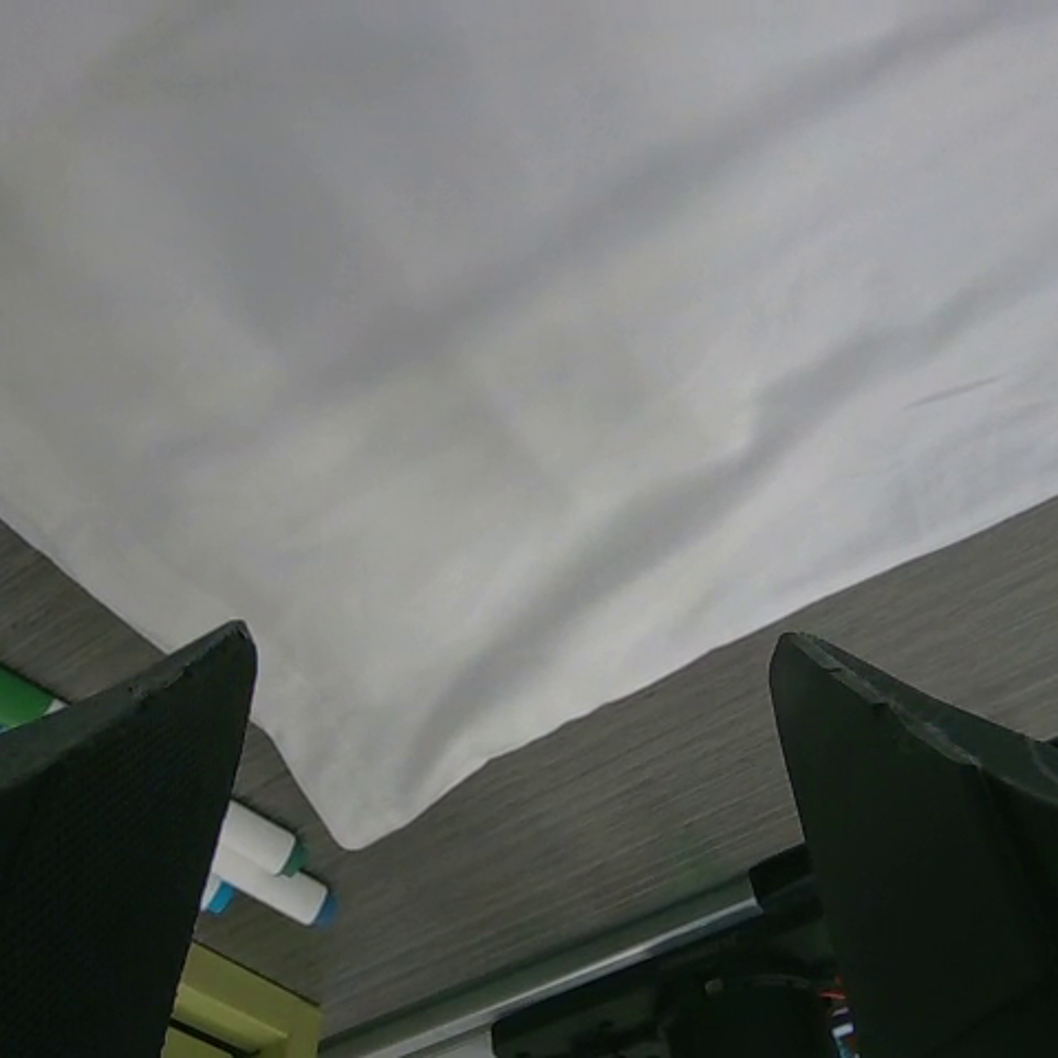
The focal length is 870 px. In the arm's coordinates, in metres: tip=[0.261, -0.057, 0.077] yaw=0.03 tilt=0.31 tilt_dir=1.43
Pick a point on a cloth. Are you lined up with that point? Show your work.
Cloth: pixel (490, 351)
Going straight down, the gripper lands at: (507, 461)
Offset right in the picture ≈ -0.003 m
Offset up in the picture ≈ 0.027 m
Picture right, in the arm's axes = (cos(yaw), sin(yaw)) = (cos(0.03), sin(0.03)) = (1.000, 0.030)
Picture up, in the arm's axes = (-sin(yaw), cos(yaw)) = (-0.030, 1.000)
Move = offset right × picture right + offset up × picture up = -0.003 × (1.000, 0.030) + 0.027 × (-0.030, 1.000) = (-0.004, 0.027) m
New position = tip + move = (0.261, -0.057) + (-0.004, 0.027) = (0.257, -0.030) m
Length of the move = √((-0.004)² + 0.027²) = 0.027 m
Lined up (within 0.02 m)? 0.027 ≥ 0.02, so no
